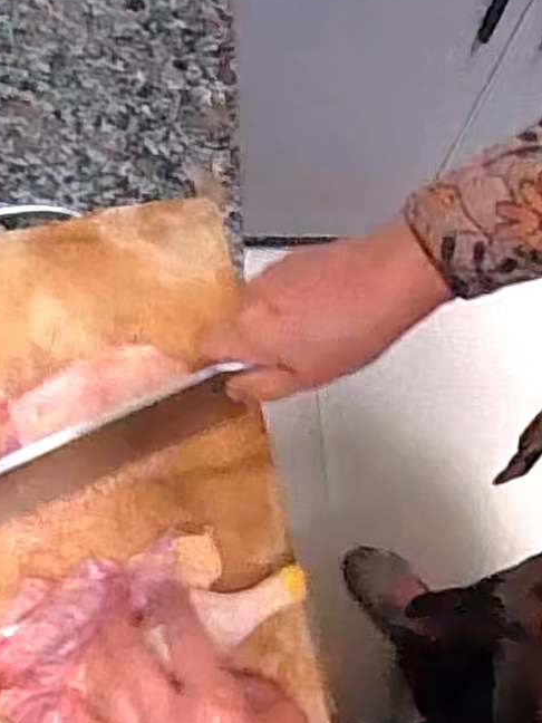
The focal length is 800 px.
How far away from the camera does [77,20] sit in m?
0.646

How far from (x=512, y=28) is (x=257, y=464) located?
2.565 ft

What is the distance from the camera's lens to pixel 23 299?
0.520m

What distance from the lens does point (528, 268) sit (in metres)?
0.382

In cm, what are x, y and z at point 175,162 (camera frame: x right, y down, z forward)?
(-7.5, -15.3, 60.3)

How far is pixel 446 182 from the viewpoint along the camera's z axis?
389 millimetres

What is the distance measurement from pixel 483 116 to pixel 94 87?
716mm

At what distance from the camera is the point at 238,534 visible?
48.0cm

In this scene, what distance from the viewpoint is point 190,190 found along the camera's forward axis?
597 mm

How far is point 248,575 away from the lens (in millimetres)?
465

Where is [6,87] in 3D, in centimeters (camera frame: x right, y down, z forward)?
(-21.1, -21.8, 60.7)

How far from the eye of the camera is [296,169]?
4.105 feet

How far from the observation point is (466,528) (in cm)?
125.7

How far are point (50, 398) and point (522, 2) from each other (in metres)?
0.816

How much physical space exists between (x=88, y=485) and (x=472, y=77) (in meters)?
0.875

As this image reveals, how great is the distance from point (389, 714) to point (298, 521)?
28.6 centimetres

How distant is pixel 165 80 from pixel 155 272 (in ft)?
0.631

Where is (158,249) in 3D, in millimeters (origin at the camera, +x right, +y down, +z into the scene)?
(-79, -78, 545)
